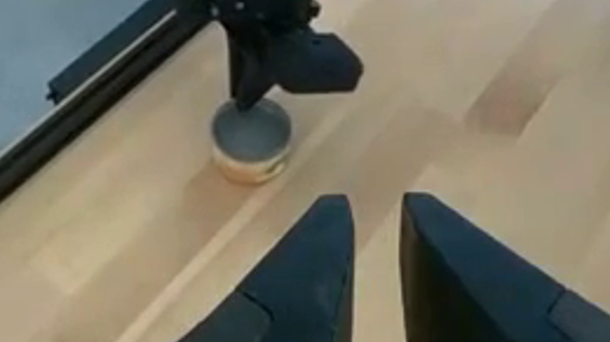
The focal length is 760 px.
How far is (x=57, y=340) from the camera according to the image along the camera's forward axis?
540 millimetres

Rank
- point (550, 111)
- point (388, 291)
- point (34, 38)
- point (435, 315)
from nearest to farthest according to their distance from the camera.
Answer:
point (435, 315)
point (388, 291)
point (550, 111)
point (34, 38)

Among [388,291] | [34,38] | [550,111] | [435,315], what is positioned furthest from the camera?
[34,38]

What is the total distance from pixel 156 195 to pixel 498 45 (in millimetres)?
349

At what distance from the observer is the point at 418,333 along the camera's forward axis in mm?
95

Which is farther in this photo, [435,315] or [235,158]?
[235,158]

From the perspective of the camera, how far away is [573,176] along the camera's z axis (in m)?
0.639

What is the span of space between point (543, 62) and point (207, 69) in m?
0.311

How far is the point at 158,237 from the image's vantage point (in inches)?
23.08

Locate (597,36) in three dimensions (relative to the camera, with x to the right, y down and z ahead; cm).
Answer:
(28.3, -13.1, 72.8)

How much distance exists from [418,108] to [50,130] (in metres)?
0.312

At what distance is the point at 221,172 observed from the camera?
24.38 inches

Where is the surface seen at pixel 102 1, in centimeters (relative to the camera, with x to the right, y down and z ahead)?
(-49.7, -41.6, 182.1)

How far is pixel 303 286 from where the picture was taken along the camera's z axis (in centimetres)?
7.7

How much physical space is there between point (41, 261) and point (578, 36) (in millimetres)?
524

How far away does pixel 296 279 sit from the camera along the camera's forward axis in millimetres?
78

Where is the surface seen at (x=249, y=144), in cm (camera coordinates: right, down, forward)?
(-4.4, -2.2, 60.3)

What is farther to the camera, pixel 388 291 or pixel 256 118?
pixel 256 118

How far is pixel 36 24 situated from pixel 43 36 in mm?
43

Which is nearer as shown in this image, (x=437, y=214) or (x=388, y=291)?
(x=437, y=214)

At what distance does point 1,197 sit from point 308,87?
261 millimetres

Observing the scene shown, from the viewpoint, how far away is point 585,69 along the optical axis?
70.4cm

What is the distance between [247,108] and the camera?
2.009ft
